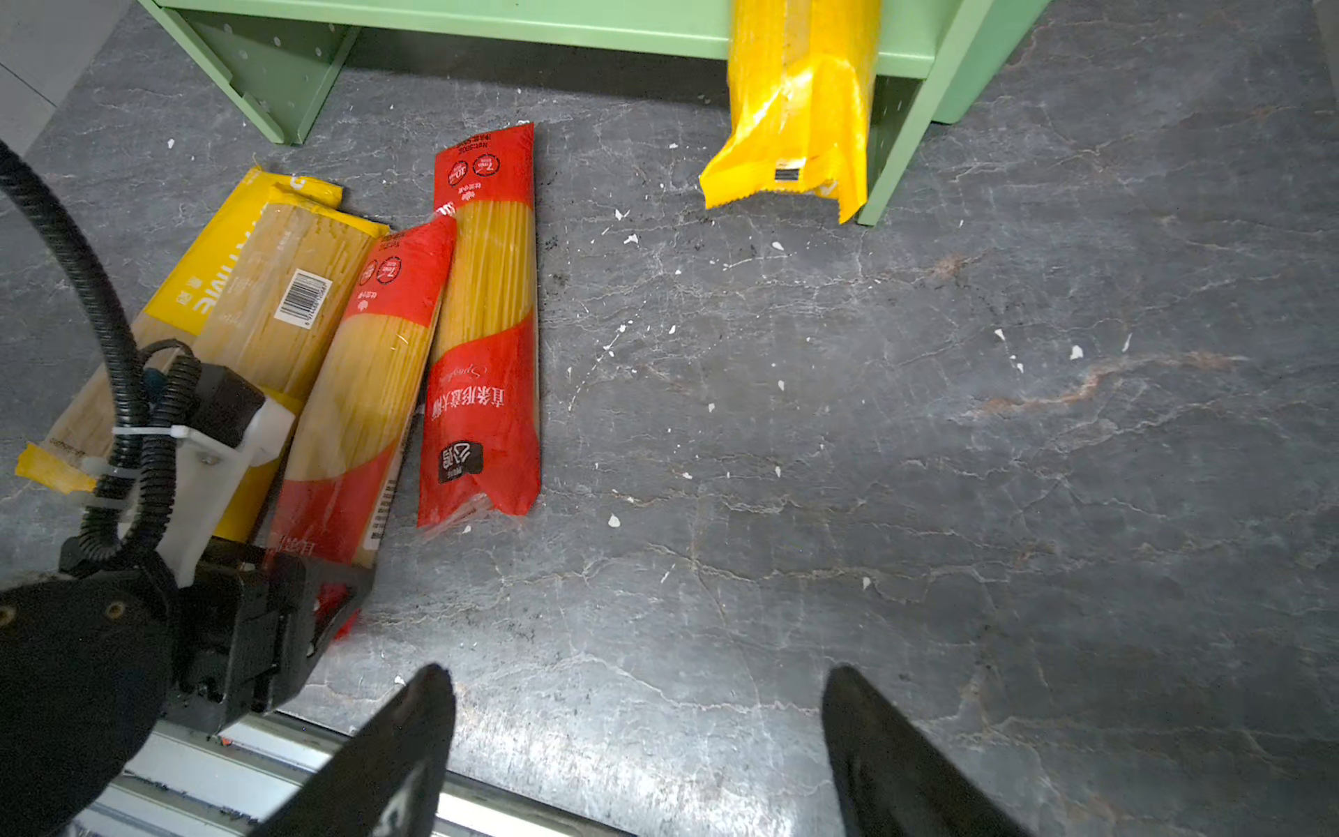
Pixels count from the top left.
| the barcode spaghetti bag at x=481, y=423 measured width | 7 centimetres. |
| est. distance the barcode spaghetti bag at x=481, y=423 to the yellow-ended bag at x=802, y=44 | 24 centimetres. |
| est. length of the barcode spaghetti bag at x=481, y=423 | 27 centimetres. |
